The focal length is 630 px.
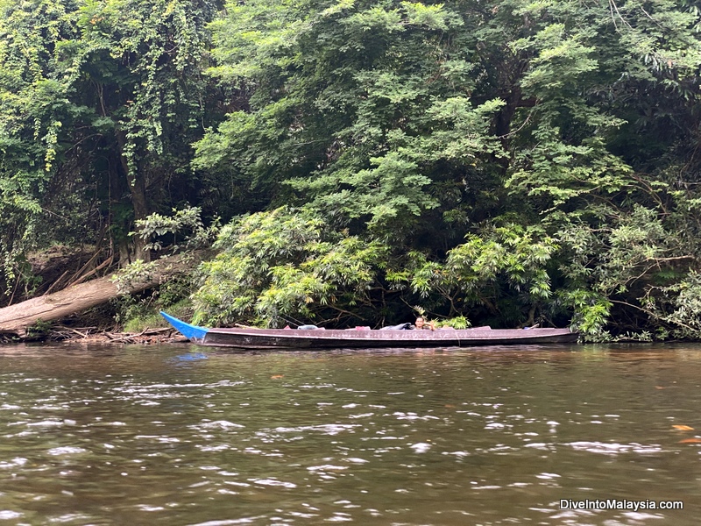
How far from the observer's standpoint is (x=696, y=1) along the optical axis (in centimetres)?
1514

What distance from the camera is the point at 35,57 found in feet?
58.7

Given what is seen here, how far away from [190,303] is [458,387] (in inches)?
467

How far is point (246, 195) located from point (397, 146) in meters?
7.71

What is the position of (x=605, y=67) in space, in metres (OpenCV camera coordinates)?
(6.33, -4.85, 15.61)

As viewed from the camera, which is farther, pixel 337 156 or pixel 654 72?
pixel 337 156

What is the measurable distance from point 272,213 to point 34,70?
8.36 meters

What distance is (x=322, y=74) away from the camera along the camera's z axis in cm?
1706

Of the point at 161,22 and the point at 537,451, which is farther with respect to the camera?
the point at 161,22

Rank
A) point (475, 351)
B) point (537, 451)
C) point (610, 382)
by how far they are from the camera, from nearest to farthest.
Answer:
point (537, 451) → point (610, 382) → point (475, 351)

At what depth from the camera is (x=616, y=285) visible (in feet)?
47.5

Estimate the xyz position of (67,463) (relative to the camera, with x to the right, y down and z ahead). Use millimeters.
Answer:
(-1999, 1412, 4426)

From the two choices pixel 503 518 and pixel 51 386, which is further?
pixel 51 386

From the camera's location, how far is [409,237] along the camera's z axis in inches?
636

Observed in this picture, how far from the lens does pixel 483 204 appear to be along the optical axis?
16.3 meters

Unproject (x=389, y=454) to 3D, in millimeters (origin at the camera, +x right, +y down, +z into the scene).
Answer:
(287, 1411, 4625)

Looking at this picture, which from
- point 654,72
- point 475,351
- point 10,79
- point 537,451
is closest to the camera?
point 537,451

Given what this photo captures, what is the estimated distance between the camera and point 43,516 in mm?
3420

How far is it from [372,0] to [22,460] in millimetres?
14714

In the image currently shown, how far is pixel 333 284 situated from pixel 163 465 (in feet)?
33.7

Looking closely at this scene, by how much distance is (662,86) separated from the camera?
51.4 feet

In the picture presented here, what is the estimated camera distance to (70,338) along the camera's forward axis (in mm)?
17938

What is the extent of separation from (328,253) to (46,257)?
1263cm
